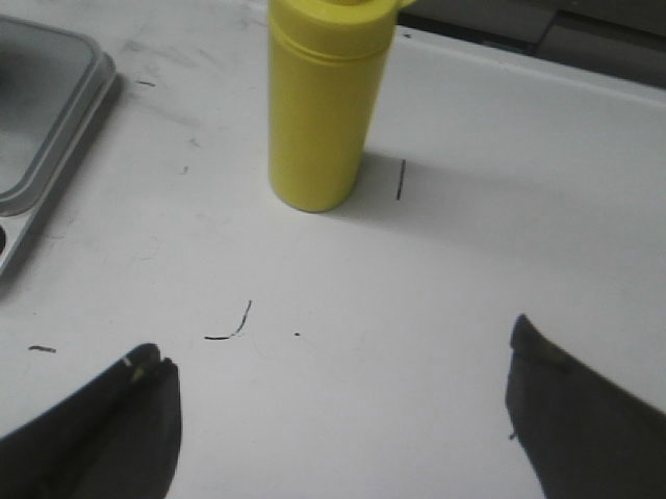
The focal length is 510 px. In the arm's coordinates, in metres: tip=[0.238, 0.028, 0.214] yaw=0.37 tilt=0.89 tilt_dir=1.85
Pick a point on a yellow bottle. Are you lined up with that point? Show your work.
Yellow bottle: pixel (329, 44)
Spot straight below the gripper: (305, 472)
Gap right in the image ≈ 0.001 m
Gap up in the image ≈ 0.158 m
Image right, in the arm's axes = (cos(yaw), sin(yaw)) = (cos(0.37), sin(0.37)) = (0.932, 0.362)
Image up, in the arm's axes = (-sin(yaw), cos(yaw)) = (-0.362, 0.932)
Move = gap right × image right + gap up × image up = 0.001 × (0.932, 0.362) + 0.158 × (-0.362, 0.932) = (-0.056, 0.148) m
New position = tip + move = (0.238, 0.028) + (-0.056, 0.148) = (0.182, 0.176) m
Length of the move = √((-0.056)² + 0.148²) = 0.158 m
Lined up (within 0.02 m)? 0.158 ≥ 0.02, so no
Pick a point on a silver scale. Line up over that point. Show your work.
Silver scale: pixel (56, 73)
Spot straight below the gripper: (305, 472)
Gap right in the image ≈ -0.171 m
Gap up in the image ≈ 0.238 m
Image right, in the arm's axes = (cos(yaw), sin(yaw)) = (cos(0.37), sin(0.37)) = (0.932, 0.362)
Image up, in the arm's axes = (-sin(yaw), cos(yaw)) = (-0.362, 0.932)
Move = gap right × image right + gap up × image up = -0.171 × (0.932, 0.362) + 0.238 × (-0.362, 0.932) = (-0.246, 0.160) m
New position = tip + move = (0.238, 0.028) + (-0.246, 0.160) = (-0.008, 0.188) m
Length of the move = √((-0.246)² + 0.160²) = 0.293 m
Lined up before moving (within 0.02 m)? 0.293 ≥ 0.02, so no
